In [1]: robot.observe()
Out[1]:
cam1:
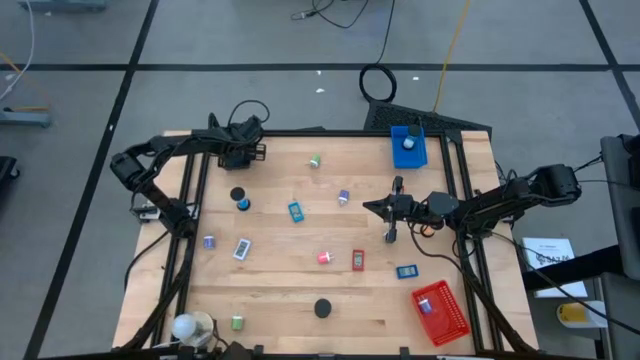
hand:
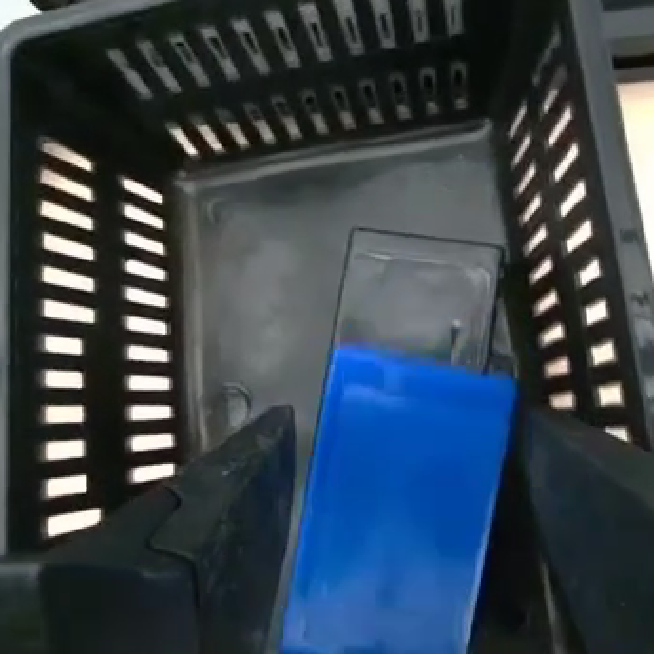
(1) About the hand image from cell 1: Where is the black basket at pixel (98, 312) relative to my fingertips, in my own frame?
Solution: 65 mm left, 11 mm up, 30 mm forward
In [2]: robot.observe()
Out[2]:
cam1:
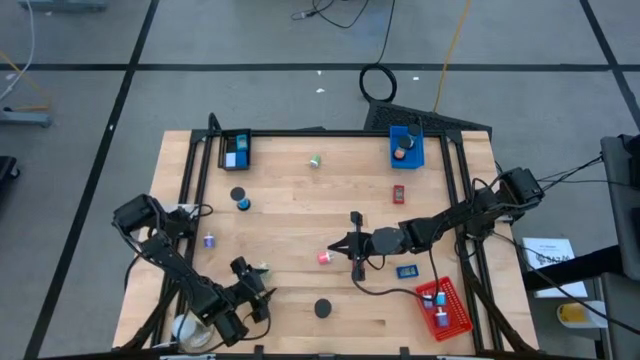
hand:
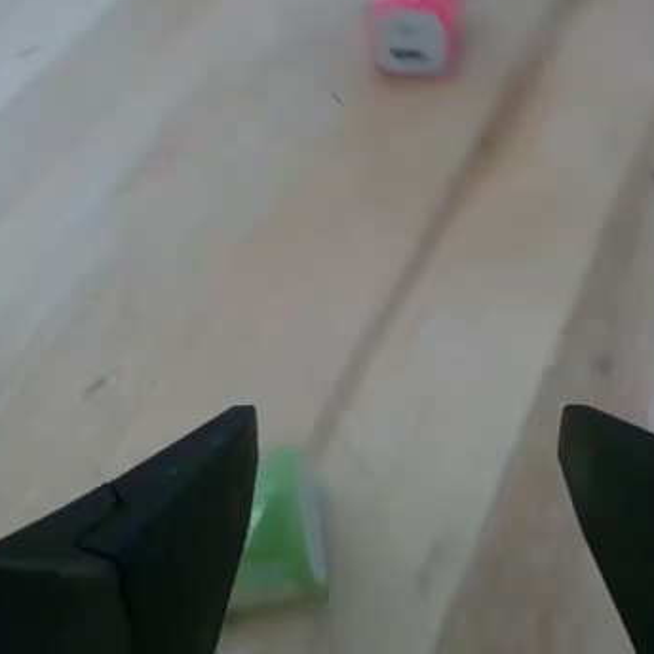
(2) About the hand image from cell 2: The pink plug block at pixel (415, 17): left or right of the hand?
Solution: right
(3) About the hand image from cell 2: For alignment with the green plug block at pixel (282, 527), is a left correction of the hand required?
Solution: yes
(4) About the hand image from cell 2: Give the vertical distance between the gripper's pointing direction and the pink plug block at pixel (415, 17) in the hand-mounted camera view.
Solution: 80 mm up
